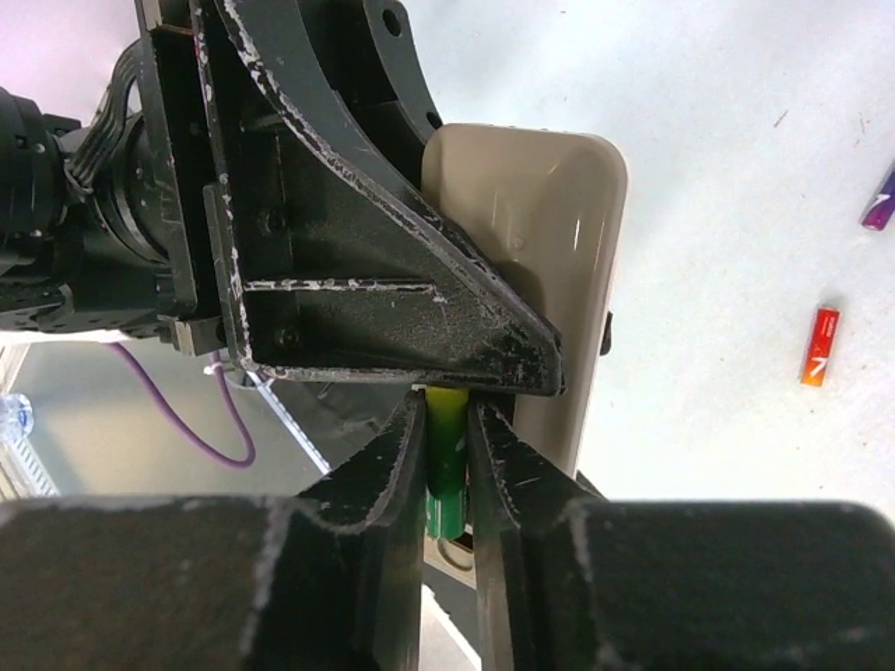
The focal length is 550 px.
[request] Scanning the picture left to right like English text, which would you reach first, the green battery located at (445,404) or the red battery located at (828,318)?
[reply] The green battery
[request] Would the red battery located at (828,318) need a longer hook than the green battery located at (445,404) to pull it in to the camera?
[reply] Yes
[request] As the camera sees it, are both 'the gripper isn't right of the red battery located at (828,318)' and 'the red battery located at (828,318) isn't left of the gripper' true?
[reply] Yes
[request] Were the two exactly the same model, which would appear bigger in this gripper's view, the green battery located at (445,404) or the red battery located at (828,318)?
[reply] The green battery
